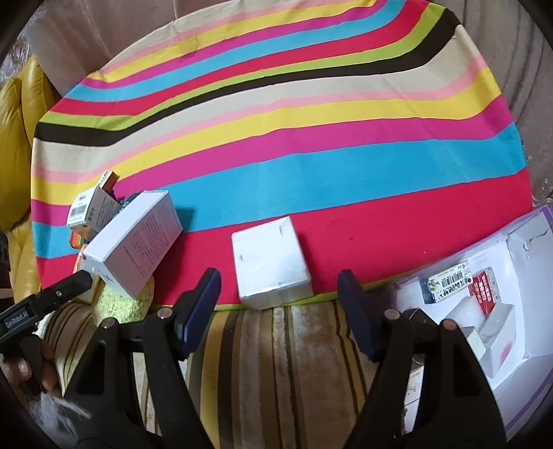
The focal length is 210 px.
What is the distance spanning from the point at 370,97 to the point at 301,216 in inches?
8.03

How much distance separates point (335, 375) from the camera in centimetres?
9.4

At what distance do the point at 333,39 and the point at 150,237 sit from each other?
1.583 feet

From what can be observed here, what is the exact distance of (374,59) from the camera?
282 mm

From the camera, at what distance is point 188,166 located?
0.723ft

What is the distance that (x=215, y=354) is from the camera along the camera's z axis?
0.10 m

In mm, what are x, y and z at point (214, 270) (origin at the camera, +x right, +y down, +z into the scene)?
(-35, 29, 107)

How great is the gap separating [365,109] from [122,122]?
0.47m

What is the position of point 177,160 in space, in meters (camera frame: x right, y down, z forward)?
(-0.123, -0.067, 0.231)

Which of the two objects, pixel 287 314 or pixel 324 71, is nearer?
pixel 287 314

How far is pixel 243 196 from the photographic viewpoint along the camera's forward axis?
186 millimetres

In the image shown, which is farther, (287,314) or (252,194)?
(252,194)

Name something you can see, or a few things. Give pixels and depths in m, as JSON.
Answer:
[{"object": "white box", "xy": [271, 262], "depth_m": 0.128}]

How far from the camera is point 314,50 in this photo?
0.33m

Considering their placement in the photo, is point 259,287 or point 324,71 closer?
point 259,287

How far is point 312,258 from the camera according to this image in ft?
0.49

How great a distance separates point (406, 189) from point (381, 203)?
32 mm

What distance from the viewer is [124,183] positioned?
23.5 cm
